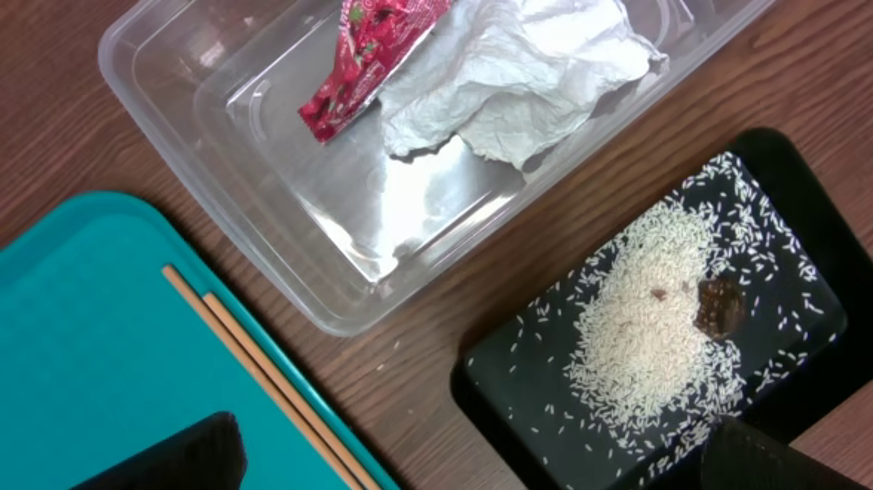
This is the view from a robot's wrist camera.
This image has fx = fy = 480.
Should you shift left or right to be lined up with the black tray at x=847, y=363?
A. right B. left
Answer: A
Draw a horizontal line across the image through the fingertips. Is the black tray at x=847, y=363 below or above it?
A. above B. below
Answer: A
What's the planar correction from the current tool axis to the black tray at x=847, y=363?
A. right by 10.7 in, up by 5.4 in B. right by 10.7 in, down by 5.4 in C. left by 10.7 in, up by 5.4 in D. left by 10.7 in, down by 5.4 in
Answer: B
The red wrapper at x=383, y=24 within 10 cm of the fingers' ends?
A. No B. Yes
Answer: A
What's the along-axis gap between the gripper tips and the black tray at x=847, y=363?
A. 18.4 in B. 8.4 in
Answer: B
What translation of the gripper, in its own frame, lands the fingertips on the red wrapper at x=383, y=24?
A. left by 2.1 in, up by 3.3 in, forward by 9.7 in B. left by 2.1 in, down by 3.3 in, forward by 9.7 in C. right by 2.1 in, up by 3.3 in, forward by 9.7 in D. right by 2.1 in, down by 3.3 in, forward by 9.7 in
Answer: A
